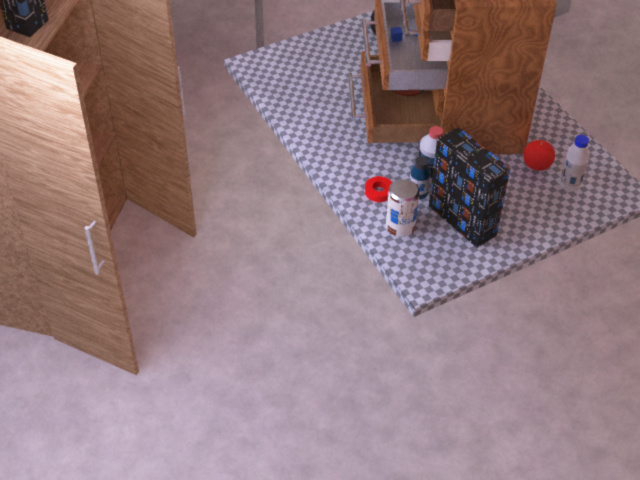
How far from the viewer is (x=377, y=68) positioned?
8.874ft

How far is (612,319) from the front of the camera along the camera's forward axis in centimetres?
308.3

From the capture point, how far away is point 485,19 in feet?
7.377

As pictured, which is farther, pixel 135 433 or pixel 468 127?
pixel 135 433

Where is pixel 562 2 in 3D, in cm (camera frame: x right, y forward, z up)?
(90.4, 398.6, 88.5)

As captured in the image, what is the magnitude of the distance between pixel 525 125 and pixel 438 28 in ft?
1.129

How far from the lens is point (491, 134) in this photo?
249.7cm

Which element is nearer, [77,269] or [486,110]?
[486,110]

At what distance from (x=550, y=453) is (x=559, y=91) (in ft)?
4.791

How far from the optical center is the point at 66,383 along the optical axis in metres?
2.916

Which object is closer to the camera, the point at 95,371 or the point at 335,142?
the point at 335,142

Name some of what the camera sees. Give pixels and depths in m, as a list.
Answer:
- bottle (421, 175): 2.391 m

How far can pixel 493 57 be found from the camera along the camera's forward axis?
2326 millimetres

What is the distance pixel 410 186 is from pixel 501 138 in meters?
0.333

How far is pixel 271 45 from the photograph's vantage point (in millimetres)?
2811

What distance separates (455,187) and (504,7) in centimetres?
39.0

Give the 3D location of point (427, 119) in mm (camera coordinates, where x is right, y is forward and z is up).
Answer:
(261, 2595, 293)

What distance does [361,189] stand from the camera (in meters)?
2.465
